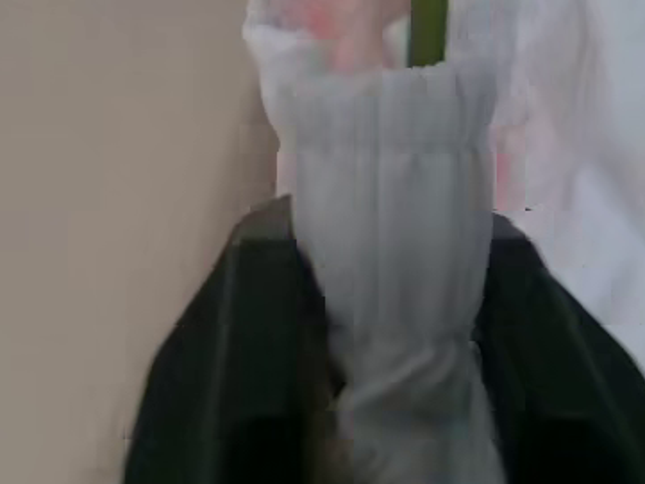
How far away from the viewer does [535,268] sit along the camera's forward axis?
7.1 cm

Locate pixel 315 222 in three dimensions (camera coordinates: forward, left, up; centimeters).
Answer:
(6.9, 0.1, 0.2)

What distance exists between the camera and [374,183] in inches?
2.55

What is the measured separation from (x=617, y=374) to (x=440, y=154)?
1.00 inches

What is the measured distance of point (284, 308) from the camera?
65 mm

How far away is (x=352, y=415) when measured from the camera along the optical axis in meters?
0.072

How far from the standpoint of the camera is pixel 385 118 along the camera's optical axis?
0.063 meters

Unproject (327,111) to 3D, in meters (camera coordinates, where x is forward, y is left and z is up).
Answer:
(0.064, 0.000, 0.012)

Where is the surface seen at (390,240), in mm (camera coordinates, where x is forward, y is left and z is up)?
(66, -6, 0)

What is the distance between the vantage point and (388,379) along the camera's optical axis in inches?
2.79

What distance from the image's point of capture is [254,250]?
0.073 meters

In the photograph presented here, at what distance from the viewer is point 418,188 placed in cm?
6.5

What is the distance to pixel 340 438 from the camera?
0.237ft
